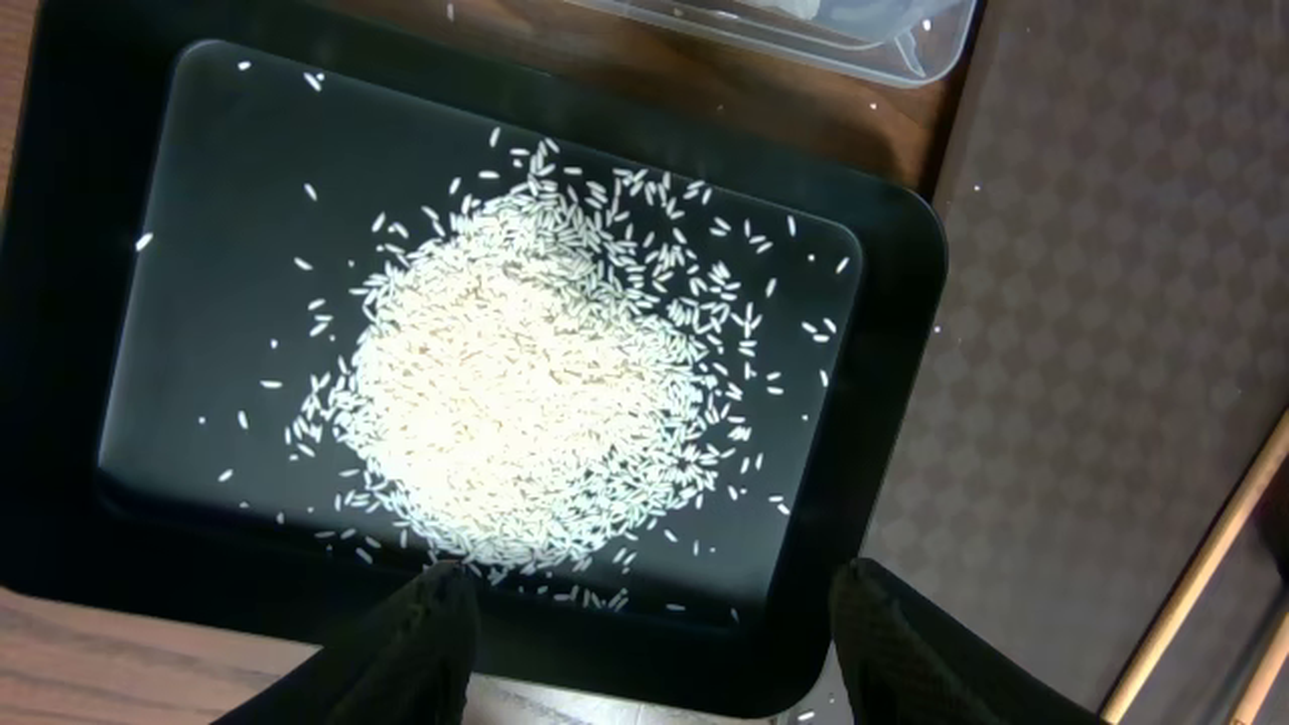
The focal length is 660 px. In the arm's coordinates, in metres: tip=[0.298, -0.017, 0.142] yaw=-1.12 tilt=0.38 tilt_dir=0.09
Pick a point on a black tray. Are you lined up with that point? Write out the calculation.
Black tray: pixel (150, 564)
Going straight down, the gripper lands at: (591, 414)
Error right in the image: about -0.147 m
Error up in the image: about -0.046 m
Image right, in the arm's axes = (cos(yaw), sin(yaw)) = (cos(-1.12), sin(-1.12)) = (0.436, -0.900)
Image up, in the arm's axes = (-sin(yaw), cos(yaw)) = (0.900, 0.436)
Move = error right * image right + error up * image up = -0.147 * (0.436, -0.900) + (-0.046) * (0.900, 0.436) = (-0.105, 0.112) m
Target = tip + move = (0.298, -0.017) + (-0.105, 0.112) = (0.193, 0.095) m
Distance to move = sqrt((-0.105)^2 + 0.112^2) = 0.154 m
Lined up (within 0.02 m)? 0.154 >= 0.02, so no
